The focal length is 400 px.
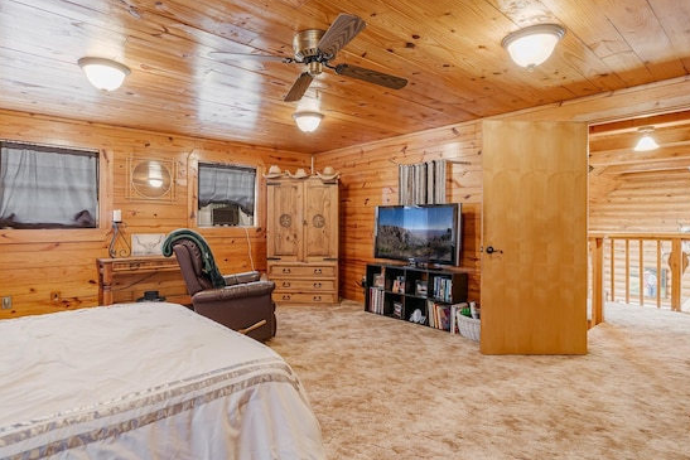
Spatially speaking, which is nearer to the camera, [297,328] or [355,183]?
[297,328]

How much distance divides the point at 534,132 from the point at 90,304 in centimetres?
483

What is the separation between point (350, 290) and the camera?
594 centimetres

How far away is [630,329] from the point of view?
4502 millimetres

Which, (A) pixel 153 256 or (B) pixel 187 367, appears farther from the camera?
(A) pixel 153 256

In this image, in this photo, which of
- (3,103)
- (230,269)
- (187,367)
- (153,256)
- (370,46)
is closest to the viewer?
(187,367)

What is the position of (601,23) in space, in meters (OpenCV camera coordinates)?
(1.42, -1.15, 2.28)

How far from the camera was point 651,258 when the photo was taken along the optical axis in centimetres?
793

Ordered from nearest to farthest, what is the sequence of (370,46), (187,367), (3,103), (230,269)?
(187,367)
(370,46)
(3,103)
(230,269)

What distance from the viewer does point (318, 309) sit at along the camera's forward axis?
5152 mm

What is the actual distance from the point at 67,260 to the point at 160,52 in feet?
9.45

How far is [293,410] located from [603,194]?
8.56 metres

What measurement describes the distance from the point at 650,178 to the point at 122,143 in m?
8.55

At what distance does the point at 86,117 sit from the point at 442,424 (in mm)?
4421

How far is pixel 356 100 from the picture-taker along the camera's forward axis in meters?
3.64

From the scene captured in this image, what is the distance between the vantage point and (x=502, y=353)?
361cm

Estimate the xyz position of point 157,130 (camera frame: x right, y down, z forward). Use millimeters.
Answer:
(-2283, -1210, 4707)

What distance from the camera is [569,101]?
12.1 ft

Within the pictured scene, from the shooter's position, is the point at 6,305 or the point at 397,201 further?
the point at 397,201

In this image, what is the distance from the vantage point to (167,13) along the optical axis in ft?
6.71

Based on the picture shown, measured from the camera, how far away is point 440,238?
14.8 ft

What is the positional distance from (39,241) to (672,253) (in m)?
7.44

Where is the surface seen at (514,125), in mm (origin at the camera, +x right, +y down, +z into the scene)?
(1475, -925, 3597)
